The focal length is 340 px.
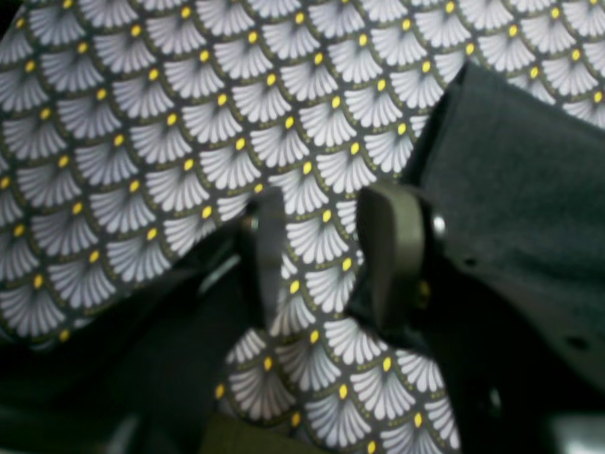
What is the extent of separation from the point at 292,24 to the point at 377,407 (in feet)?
0.688

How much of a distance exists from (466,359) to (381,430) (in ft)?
0.372

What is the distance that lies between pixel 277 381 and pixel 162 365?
0.377ft

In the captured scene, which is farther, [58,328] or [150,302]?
[58,328]

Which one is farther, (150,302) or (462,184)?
(462,184)

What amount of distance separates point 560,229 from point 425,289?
0.447 ft

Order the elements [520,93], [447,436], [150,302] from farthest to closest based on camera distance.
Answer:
[520,93], [447,436], [150,302]

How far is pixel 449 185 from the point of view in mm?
177

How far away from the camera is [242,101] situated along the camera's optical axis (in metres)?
0.189

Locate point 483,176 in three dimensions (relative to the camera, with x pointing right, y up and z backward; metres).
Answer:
(0.098, 0.027, -0.177)

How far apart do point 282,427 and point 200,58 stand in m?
0.197

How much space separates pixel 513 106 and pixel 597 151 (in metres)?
0.052

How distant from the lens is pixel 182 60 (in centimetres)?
19.4

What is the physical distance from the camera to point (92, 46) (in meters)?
0.197

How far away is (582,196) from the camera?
17.3 centimetres

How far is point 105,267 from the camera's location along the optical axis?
179mm

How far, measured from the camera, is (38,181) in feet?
0.612

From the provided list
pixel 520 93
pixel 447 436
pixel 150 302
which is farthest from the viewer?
pixel 520 93

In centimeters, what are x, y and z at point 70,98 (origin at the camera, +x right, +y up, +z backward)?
(-12.2, 6.8, -19.3)

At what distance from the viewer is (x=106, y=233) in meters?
0.181

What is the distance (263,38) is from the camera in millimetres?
194

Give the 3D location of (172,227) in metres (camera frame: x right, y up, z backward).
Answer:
(-0.066, 0.000, -0.181)

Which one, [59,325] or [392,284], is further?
[59,325]
